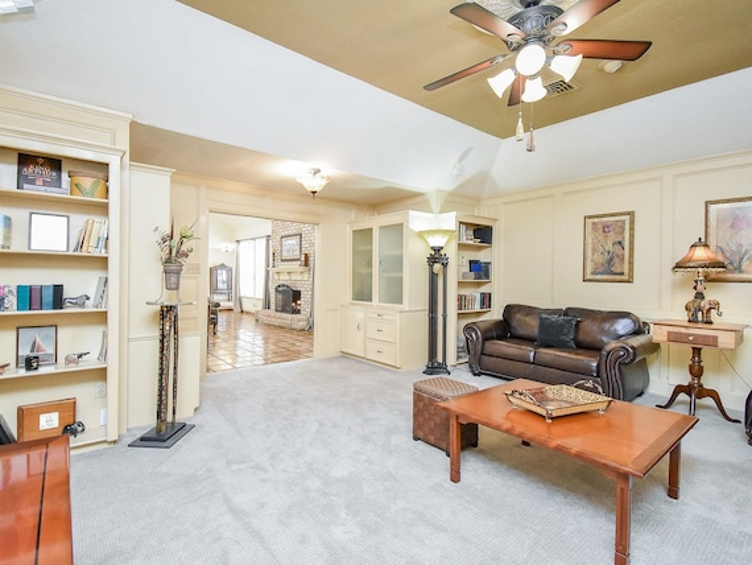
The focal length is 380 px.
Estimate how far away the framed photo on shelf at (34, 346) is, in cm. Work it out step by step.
Edges: (41, 325), (41, 365)
Physical span ~ 28.7 cm
Apparent span = 365 - 325 = 40 px
Depth = focal length * physical span / apparent span = 380 * 28.7 / 40 = 272.6 cm
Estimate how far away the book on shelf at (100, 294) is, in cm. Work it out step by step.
Edges: (105, 276), (96, 308)
Physical span ~ 24.7 cm
Apparent span = sqrt((105 - 96)**2 + (308 - 276)**2) = 33 px
Depth = focal length * physical span / apparent span = 380 * 24.7 / 33 = 284.4 cm
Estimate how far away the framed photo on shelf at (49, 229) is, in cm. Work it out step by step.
Edges: (28, 232), (69, 232)
Physical span ~ 28.9 cm
Apparent span = 69 - 28 = 41 px
Depth = focal length * physical span / apparent span = 380 * 28.9 / 41 = 267.9 cm
